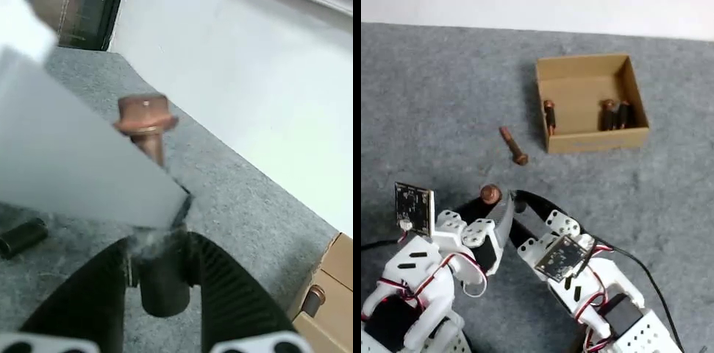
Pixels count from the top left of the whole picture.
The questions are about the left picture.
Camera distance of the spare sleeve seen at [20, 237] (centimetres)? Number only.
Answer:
24.9
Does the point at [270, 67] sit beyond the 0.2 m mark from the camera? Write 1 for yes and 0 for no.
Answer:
1
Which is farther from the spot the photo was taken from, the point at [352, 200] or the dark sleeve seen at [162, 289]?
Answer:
point at [352, 200]
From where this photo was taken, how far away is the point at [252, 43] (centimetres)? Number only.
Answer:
48.7
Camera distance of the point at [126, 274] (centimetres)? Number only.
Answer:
10.5
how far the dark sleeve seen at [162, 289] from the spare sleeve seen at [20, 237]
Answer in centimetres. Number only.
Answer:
17.6
